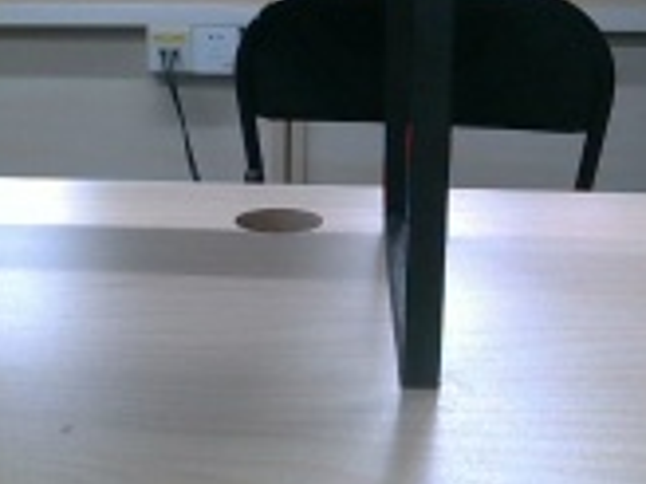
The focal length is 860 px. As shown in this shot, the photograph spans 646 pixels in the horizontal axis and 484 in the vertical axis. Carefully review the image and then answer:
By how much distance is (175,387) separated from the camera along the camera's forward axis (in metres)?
0.32

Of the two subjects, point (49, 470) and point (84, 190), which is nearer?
point (49, 470)

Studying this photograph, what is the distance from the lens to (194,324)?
37.2 cm

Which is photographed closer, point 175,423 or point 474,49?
point 175,423

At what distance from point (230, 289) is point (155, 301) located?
0.124ft

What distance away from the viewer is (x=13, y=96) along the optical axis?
1596 mm

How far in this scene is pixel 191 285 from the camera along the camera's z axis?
41.7cm

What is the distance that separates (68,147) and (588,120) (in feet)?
3.27

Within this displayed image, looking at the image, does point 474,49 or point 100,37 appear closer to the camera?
point 474,49

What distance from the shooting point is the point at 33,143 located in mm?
1623

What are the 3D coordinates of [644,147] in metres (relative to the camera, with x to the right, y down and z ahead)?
(0.550, -0.163, 1.518)

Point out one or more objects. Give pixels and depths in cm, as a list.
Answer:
- black chair (521,64): 101.1 cm

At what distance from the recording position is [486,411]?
307mm

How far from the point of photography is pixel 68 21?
1555mm

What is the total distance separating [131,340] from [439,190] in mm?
148

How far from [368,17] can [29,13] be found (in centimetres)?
82.5

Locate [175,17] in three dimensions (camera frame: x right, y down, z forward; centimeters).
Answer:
(-27.5, -41.5, 156.8)

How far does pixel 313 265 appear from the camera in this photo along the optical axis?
0.45 metres
